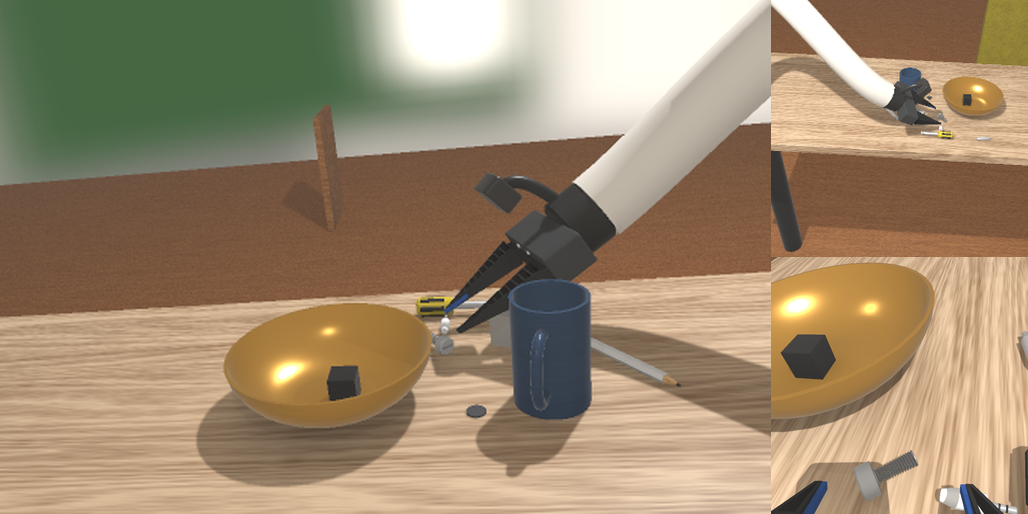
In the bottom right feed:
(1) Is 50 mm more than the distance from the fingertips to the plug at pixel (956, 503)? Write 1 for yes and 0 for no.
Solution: 1
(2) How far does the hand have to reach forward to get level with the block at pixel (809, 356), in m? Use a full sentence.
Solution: The remaining forward travel before the fingers are even with the block at pixel (809, 356) is 0.094 m.
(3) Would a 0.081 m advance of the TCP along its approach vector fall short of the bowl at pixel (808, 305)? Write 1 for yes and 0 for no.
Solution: 1
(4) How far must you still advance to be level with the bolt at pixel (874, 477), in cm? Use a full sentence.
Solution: In the gripper's forward direction, the gap from the tips to the bolt at pixel (874, 477) measures 1.3 cm.
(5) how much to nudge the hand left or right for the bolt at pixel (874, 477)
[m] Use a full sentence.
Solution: The horizontal offset in the image from the tool tip to the bolt at pixel (874, 477) is 0.011 m left.
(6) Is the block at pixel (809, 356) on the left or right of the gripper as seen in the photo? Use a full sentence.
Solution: With the gripper as reference, the block at pixel (809, 356) sits to the left.
